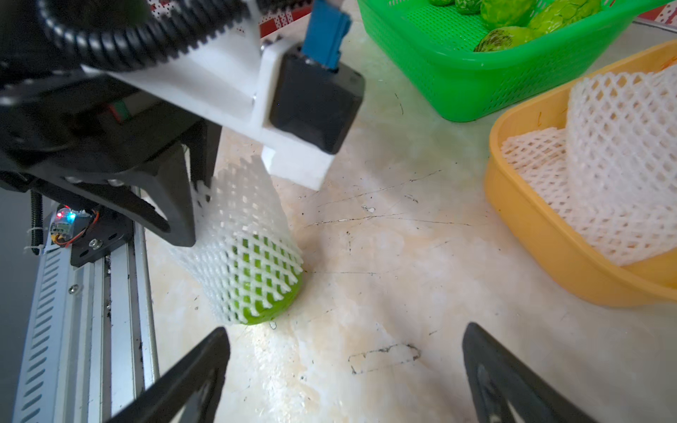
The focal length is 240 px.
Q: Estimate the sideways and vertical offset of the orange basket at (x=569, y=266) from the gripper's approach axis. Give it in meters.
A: 0.160 meters right / 0.021 meters down.
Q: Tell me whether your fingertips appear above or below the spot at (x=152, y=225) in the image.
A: Below.
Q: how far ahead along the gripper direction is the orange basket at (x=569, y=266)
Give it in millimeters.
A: 71 millimeters.
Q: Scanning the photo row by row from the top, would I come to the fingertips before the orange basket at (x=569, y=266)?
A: No.
